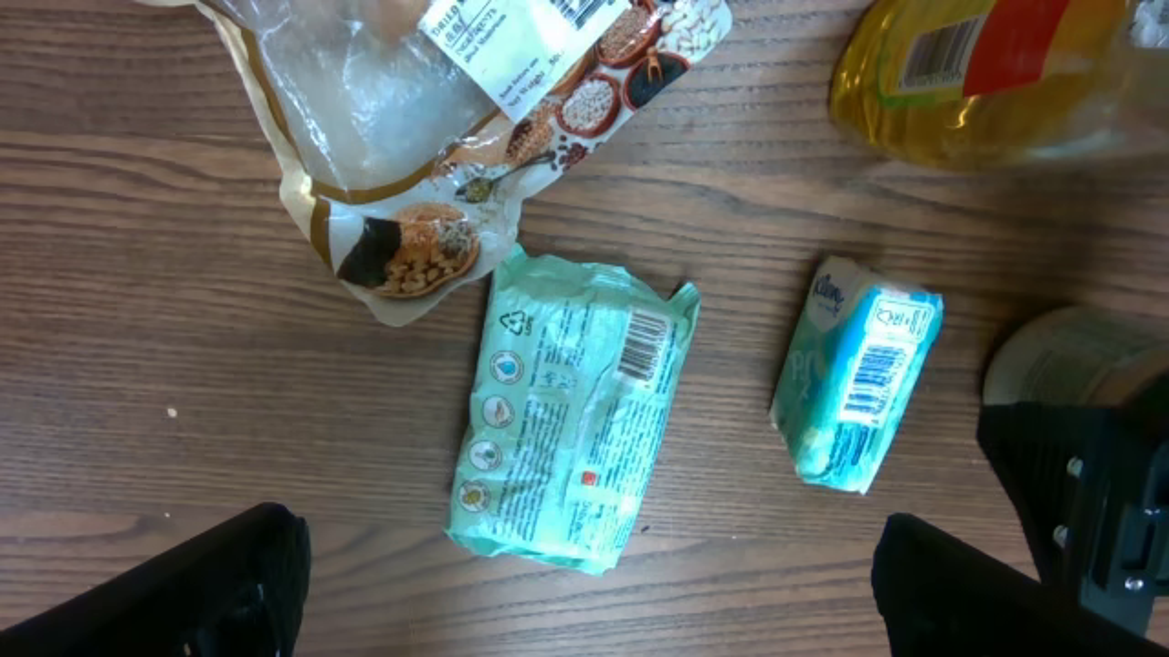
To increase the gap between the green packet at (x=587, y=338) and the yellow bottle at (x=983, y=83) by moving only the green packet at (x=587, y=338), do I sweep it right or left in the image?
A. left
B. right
A. left
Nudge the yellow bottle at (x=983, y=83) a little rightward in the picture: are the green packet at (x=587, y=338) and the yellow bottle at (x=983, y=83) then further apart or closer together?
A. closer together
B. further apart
B. further apart
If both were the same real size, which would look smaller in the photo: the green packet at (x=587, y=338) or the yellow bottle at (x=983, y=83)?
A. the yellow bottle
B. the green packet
B. the green packet
